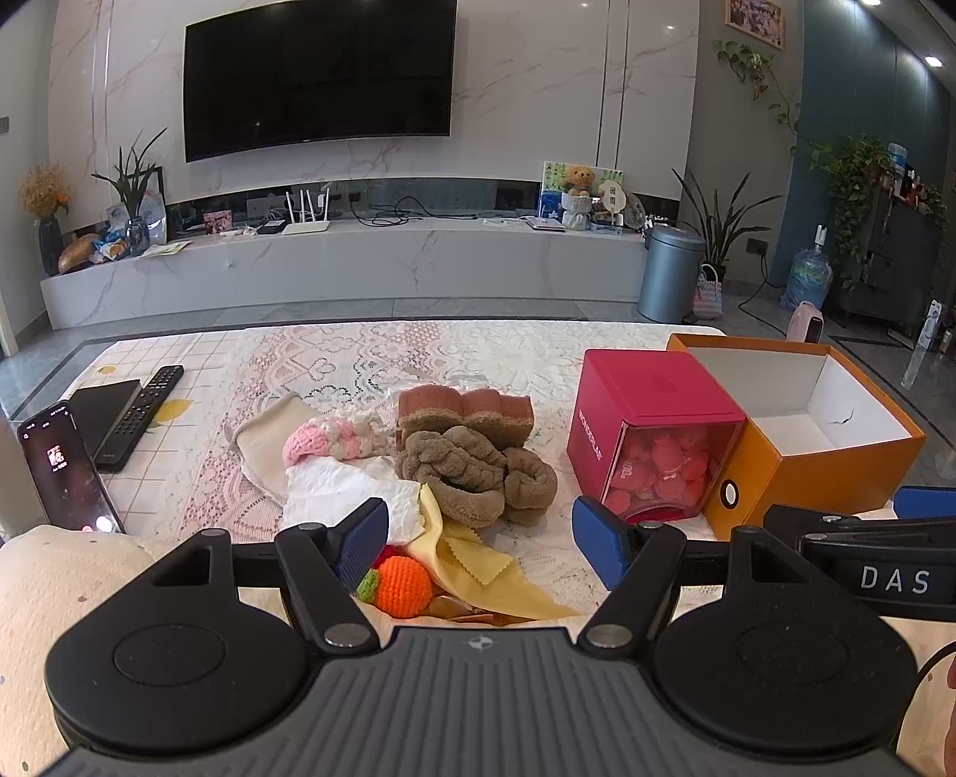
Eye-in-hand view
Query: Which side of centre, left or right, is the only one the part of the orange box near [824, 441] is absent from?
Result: left
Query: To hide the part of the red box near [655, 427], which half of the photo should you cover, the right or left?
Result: right
